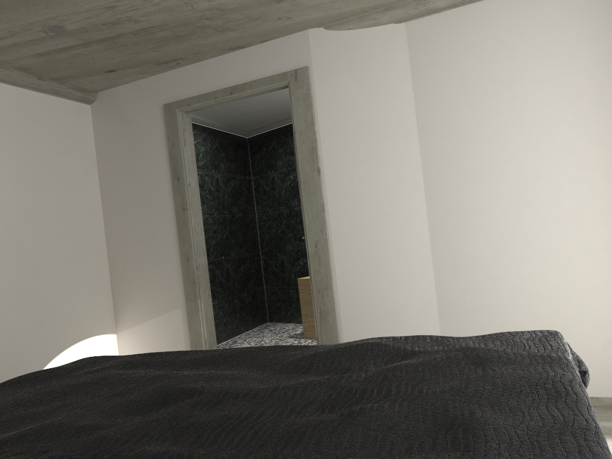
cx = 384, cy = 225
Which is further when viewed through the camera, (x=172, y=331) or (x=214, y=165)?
(x=214, y=165)

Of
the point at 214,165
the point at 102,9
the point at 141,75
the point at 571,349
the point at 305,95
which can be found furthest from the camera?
the point at 214,165

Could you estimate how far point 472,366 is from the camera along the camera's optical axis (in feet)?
5.27

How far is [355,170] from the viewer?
3.89 m

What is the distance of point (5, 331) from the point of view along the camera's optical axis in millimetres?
3879

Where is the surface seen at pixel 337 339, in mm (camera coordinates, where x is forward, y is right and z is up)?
(3950, -356, -864)

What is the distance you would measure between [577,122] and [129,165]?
151 inches

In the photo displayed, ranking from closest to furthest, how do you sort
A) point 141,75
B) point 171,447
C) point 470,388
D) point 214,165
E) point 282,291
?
point 171,447 < point 470,388 < point 141,75 < point 214,165 < point 282,291

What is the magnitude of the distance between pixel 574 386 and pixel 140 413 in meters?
1.23

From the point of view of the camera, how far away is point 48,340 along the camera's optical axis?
4220mm

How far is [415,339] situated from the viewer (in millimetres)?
2065

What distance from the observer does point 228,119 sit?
22.0 ft

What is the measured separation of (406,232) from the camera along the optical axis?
12.5ft

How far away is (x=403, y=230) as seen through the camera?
12.5 ft

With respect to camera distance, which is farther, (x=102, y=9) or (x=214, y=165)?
(x=214, y=165)

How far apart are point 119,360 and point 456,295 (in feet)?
7.15

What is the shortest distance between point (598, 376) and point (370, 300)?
1.62 m

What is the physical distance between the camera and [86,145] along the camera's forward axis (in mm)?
4829

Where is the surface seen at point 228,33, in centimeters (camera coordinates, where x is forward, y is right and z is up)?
(386, -115, 142)

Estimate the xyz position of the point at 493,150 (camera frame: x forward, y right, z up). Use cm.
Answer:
(355, 75, 51)

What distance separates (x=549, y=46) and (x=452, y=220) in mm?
1301

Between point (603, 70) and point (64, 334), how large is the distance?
15.1 ft

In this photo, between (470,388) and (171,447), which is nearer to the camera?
(171,447)
